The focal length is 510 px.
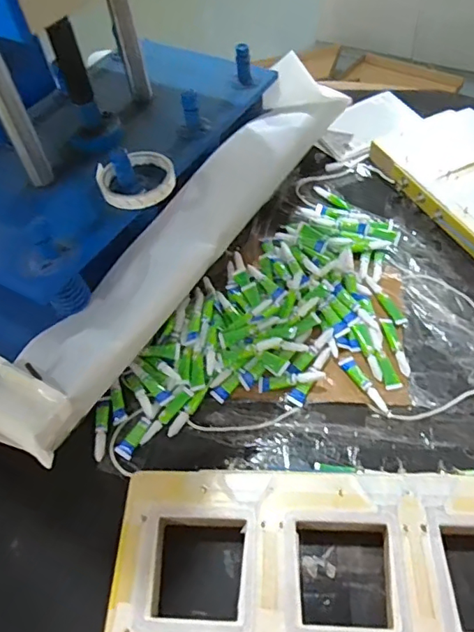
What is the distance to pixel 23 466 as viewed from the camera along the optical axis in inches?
23.18

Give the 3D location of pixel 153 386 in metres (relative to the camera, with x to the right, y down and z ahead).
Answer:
(-0.102, 0.086, 0.627)

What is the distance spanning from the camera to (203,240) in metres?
0.646

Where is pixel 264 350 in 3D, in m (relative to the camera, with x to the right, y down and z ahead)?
(0.034, 0.042, 0.634)

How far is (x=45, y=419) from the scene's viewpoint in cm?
53.0

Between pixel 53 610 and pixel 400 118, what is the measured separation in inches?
34.25

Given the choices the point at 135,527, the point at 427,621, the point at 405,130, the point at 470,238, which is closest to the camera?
the point at 427,621

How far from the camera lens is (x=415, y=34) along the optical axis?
2242 millimetres

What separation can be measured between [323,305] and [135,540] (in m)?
0.348

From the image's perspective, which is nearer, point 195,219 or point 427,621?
point 427,621

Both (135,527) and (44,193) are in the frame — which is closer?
(135,527)

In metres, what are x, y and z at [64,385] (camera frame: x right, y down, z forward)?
(-0.182, 0.073, 0.543)

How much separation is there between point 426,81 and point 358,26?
51.2 centimetres

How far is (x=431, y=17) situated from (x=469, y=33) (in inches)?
6.83

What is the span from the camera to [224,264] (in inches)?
28.79

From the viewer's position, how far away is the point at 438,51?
2.250 metres

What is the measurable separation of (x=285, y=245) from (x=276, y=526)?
0.379 meters

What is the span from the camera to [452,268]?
72.0cm

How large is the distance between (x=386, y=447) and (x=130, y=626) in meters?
0.314

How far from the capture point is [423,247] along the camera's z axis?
2.449 feet

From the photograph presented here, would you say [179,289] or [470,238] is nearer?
[179,289]

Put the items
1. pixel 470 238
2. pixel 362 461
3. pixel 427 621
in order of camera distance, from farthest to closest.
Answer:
pixel 470 238 > pixel 362 461 > pixel 427 621

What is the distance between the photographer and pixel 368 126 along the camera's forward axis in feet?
2.937
